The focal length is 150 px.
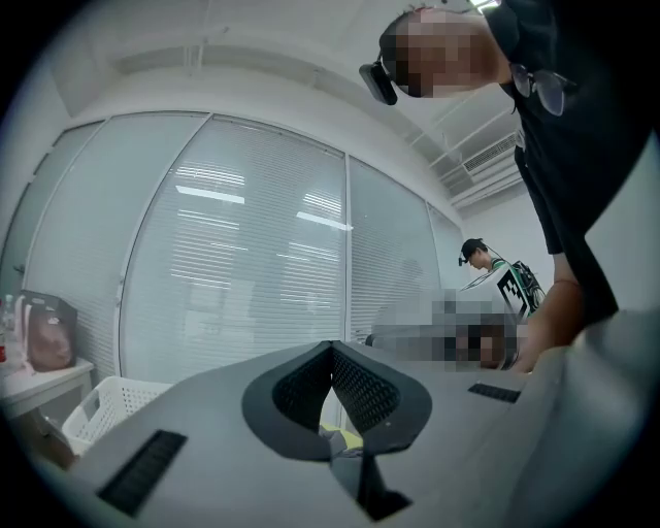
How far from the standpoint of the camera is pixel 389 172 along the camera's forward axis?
1.376 metres

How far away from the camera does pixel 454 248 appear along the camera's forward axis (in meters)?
1.749

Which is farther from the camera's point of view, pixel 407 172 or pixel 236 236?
pixel 407 172

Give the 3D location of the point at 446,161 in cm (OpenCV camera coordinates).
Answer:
(195.3, -176.8, 198.4)

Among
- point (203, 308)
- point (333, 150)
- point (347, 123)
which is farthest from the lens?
point (347, 123)

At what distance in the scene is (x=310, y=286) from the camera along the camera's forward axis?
0.764 meters

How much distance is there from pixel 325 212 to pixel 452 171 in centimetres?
277.2

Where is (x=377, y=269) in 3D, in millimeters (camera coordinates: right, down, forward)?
(308, 29, 990)

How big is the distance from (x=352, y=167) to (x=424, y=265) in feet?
3.428

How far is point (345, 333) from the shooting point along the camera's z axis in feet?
2.546

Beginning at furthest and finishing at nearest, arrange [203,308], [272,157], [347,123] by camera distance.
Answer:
[347,123], [272,157], [203,308]

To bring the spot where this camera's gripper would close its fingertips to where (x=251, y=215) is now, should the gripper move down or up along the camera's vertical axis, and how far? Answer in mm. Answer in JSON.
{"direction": "up", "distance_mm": 305}

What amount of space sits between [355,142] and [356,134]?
18.4 cm

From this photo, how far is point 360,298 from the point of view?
874 millimetres

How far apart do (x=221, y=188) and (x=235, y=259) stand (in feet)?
1.309

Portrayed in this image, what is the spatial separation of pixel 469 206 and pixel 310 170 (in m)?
2.912

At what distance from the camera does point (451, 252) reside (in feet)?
5.468

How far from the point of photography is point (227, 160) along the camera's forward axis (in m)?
0.697

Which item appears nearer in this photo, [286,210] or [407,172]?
[286,210]

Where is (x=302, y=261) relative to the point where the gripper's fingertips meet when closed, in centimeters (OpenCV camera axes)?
(-15.0, -7.3, 66.4)

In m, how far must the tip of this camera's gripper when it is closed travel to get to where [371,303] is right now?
0.850

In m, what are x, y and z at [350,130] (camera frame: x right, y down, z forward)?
(0.197, -1.381, 1.287)

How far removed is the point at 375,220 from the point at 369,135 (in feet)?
3.964

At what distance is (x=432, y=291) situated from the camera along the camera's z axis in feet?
4.122

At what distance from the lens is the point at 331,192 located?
96.8 cm

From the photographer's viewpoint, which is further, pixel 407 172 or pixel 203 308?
pixel 407 172

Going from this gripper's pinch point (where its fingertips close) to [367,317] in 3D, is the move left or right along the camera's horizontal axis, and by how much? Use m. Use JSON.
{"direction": "right", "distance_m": 0.207}
